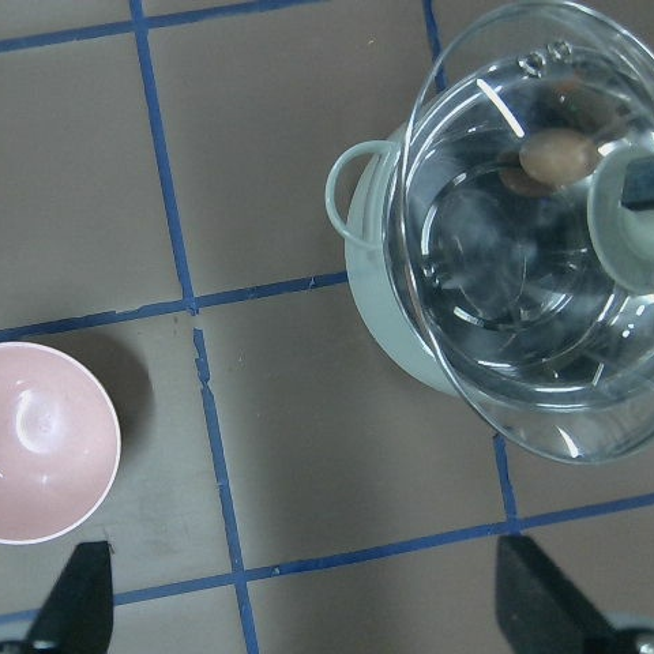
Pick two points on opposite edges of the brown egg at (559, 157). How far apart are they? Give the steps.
Real span ≈ 3.9 cm
Opposite edges: (559, 128), (559, 185)
Span in the image = 185 - 128 = 57 px
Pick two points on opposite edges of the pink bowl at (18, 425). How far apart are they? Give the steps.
Real span ≈ 14.9 cm
Opposite edges: (17, 342), (17, 542)
Span in the image = 542 - 342 = 200 px
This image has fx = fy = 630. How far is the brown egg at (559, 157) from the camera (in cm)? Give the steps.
Depth = focal length · real span / span in the image = 630 · 3.9 / 57 = 43.1 cm
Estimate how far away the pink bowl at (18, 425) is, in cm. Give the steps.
Depth = focal length · real span / span in the image = 630 · 14.9 / 200 = 46.9 cm
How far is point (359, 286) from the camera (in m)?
0.476
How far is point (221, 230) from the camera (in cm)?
52.3
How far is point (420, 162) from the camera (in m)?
0.411
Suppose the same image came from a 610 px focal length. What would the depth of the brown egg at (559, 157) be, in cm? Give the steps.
Depth = focal length · real span / span in the image = 610 · 3.9 / 57 = 41.7 cm
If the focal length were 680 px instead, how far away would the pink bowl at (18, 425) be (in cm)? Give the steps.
Depth = focal length · real span / span in the image = 680 · 14.9 / 200 = 50.7 cm
